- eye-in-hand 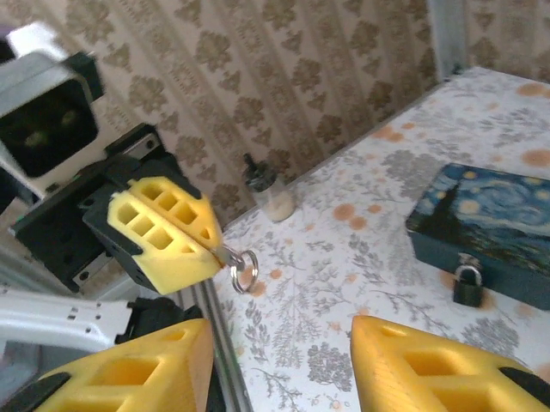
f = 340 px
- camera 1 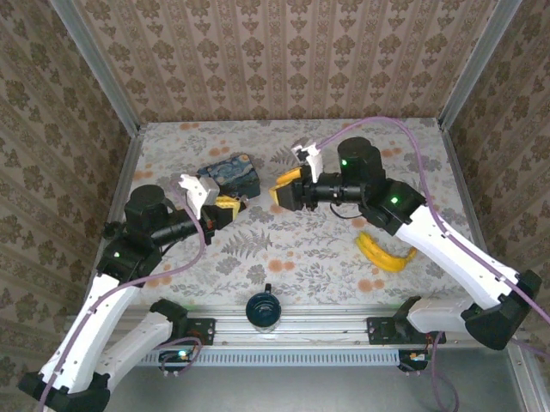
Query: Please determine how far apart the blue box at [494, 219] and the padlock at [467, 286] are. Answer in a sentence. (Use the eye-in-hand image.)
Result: The padlock at [467, 286] lies at a distance from the blue box at [494, 219] of about 8.6 cm.
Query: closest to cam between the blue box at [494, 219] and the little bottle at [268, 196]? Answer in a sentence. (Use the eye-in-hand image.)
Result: Comparing how far the blue box at [494, 219] and the little bottle at [268, 196] are from the camera, the nearer is the blue box.
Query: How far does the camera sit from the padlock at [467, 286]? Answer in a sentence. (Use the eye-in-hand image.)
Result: Measured from the camera, the padlock at [467, 286] is 39.9 cm away.
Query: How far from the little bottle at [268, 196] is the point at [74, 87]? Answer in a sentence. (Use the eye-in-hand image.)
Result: The little bottle at [268, 196] lies at a distance from the point at [74, 87] of about 48.0 cm.
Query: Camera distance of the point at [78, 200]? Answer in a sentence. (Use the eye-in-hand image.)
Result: Looking through the camera, the point at [78, 200] is about 18.0 cm away.
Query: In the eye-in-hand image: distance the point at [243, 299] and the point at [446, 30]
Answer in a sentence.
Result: The real-world distance between the point at [243, 299] and the point at [446, 30] is approximately 70.3 cm.
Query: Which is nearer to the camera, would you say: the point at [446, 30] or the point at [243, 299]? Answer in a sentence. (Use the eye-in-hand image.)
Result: Of the point at [446, 30] and the point at [243, 299], the camera is closer to the point at [243, 299].
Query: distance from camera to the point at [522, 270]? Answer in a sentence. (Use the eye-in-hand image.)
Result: Along the camera's viewing axis, the point at [522, 270] is 34.2 cm out.
